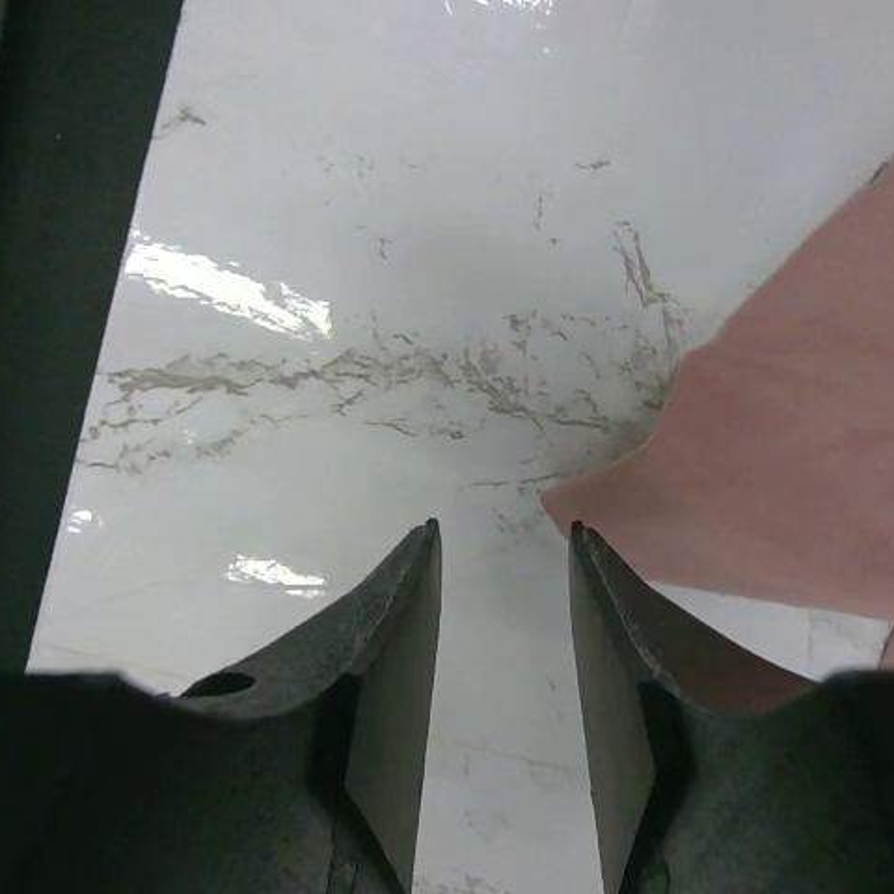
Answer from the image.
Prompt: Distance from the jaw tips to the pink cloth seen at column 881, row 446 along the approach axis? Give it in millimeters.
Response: 32

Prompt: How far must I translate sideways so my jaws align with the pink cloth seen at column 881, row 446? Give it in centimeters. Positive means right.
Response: 9.1

